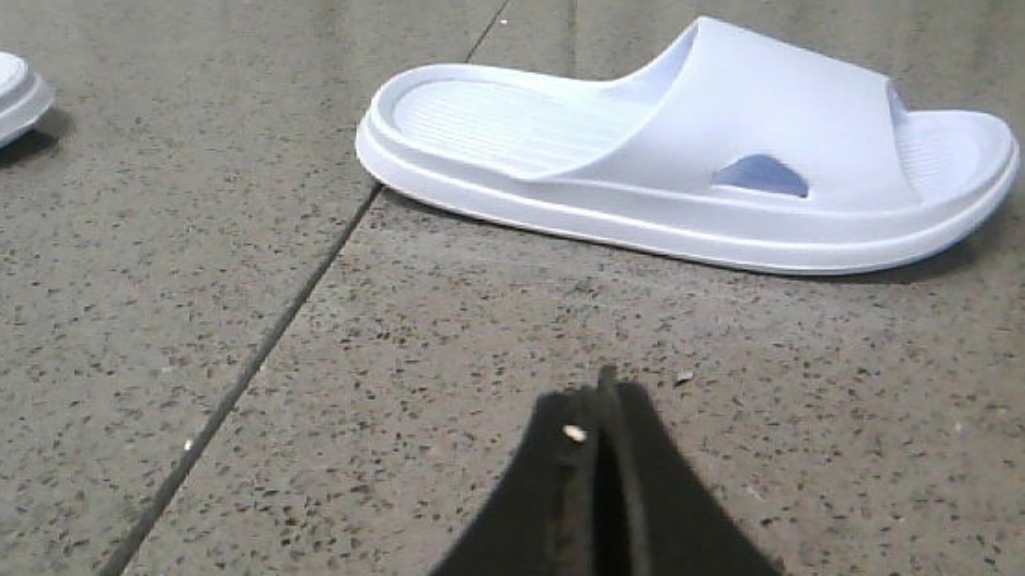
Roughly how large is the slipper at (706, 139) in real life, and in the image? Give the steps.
Real size ≈ 22.9 cm
Edge pixels: (389, 81), (1003, 195)
Size in pixels = √((1003 − 389)² + (195 − 81)²) = 624 px
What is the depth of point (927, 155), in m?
0.339
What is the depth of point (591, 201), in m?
0.311
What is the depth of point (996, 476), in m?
0.223
